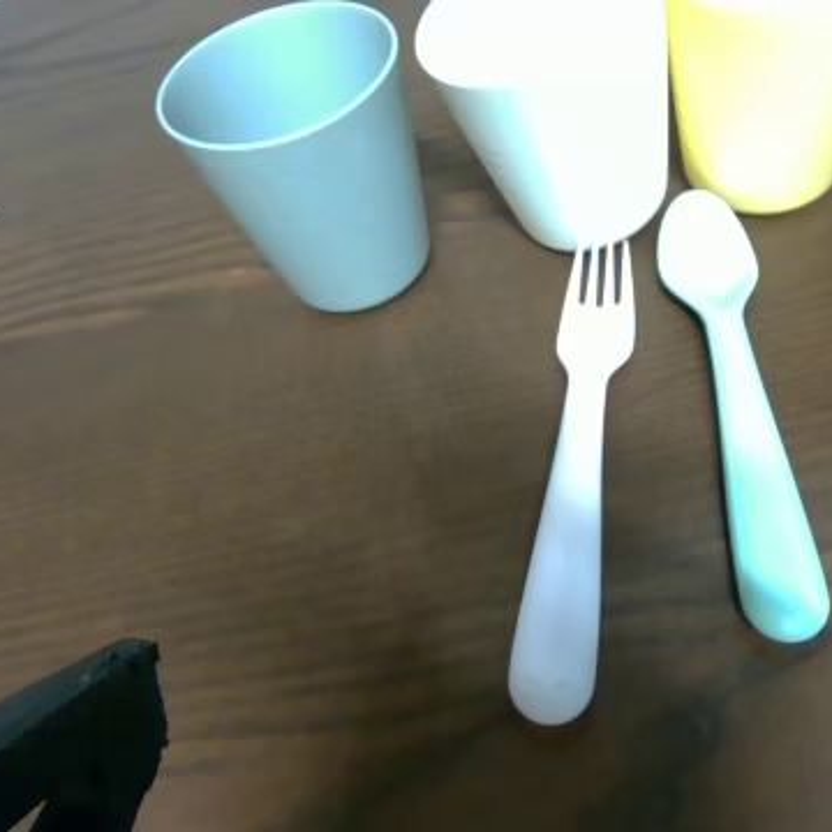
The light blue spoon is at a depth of 255 mm.
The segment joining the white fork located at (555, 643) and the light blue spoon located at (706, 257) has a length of 141 mm.
